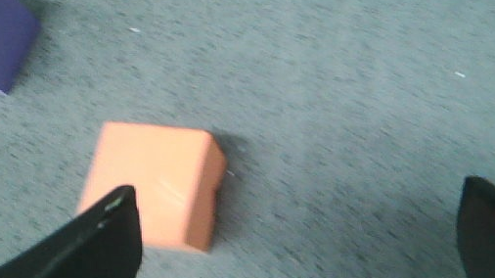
Sweeping upward from the bottom border of the picture, would the orange cube seen at 174,165 be reached before the purple cube seen at 13,25?
=> Yes.
From the camera's perspective, if the gripper moves sideways to knock the orange cube seen at 174,165 aside, is the gripper side closest to the orange cube seen at 174,165 its right or left?
=> Left.
To place a caption next to the purple cube seen at 13,25 inside the gap between the purple cube seen at 13,25 and the gripper, should it sit to the right or left of the purple cube seen at 13,25?
=> Right.
Compared with the orange cube seen at 174,165, does the purple cube seen at 13,25 have more room between it and the photo's top edge?
=> No.
If the arm carries something sideways from the orange cube seen at 174,165 to the purple cube seen at 13,25, which direction does it move across the picture, left or right?
=> Left.
